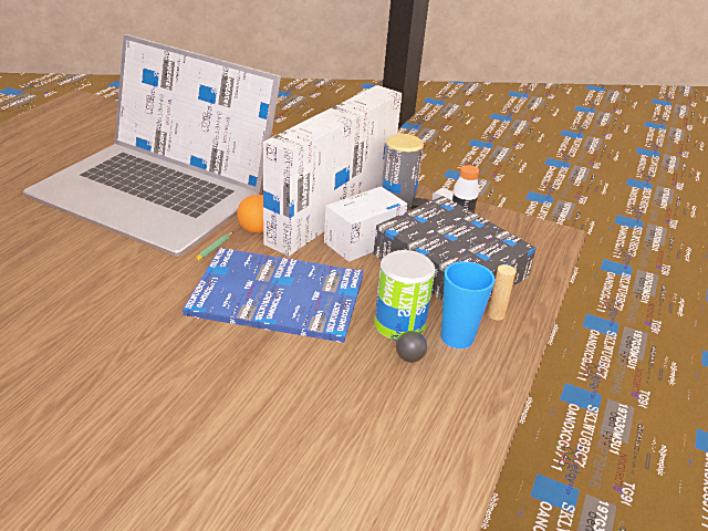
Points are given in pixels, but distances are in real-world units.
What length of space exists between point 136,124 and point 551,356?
134.0 centimetres

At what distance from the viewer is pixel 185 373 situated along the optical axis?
0.91 m

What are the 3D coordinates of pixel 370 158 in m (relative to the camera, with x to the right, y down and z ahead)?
(0.028, -0.188, 1.240)

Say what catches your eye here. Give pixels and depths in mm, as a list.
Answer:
- box [453,240]: 1102 mm
- cup [464,302]: 927 mm
- book [277,294]: 1036 mm

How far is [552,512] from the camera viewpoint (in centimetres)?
163.0

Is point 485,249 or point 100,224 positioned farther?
point 100,224

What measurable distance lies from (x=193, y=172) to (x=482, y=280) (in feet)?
2.05

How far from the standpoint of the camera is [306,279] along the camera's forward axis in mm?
1072

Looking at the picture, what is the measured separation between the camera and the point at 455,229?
1129mm

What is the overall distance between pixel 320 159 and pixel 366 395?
0.40 meters

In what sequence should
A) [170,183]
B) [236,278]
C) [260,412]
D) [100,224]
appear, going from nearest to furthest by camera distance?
[260,412] → [236,278] → [100,224] → [170,183]

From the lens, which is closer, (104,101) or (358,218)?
(358,218)

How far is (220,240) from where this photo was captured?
1146 mm

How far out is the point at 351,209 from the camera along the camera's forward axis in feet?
3.70

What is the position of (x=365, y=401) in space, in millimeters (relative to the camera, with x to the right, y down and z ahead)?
(15, 171, 892)

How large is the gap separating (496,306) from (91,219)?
67.2cm

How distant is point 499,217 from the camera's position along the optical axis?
1.28 m

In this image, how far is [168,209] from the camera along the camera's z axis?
1.21 metres
